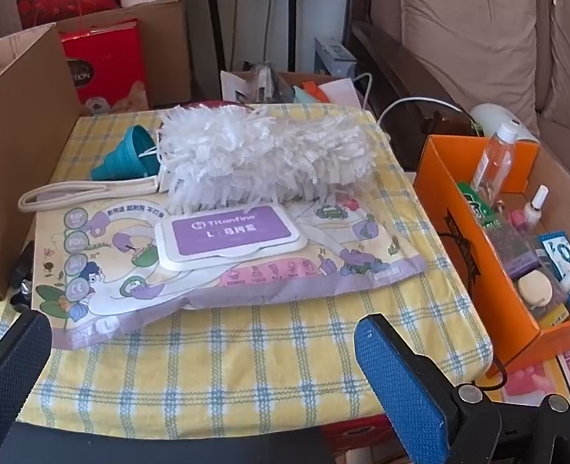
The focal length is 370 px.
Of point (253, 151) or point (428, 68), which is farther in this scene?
point (428, 68)

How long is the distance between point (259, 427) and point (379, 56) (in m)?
0.789

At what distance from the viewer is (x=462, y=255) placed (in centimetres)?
37.7

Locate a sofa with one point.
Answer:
(510, 50)

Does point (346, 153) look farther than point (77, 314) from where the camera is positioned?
Yes

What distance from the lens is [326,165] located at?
11.77 inches

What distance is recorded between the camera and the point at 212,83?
3.472ft

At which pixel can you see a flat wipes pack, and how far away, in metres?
[230,253], 0.252 metres

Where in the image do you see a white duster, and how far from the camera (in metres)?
[260,158], 0.272 metres

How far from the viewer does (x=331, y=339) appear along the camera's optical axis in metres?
0.256

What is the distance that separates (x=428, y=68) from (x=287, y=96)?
0.398m

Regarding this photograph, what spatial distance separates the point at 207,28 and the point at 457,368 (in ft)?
3.497

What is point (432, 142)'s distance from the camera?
0.455 meters

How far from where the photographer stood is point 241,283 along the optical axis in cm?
24.2

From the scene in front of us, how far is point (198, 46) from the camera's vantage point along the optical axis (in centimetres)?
99.1

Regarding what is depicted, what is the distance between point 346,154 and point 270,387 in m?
0.190

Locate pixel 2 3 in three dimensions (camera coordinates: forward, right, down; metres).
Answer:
(0.495, -0.579, -0.496)

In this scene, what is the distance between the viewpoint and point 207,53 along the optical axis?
3.294 feet

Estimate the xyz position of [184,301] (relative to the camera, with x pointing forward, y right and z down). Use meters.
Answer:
(0.229, -0.064, 0.046)

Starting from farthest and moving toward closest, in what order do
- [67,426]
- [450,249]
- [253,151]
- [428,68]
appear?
[428,68]
[450,249]
[253,151]
[67,426]

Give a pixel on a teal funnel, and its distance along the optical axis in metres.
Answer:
(123,155), 0.320 metres
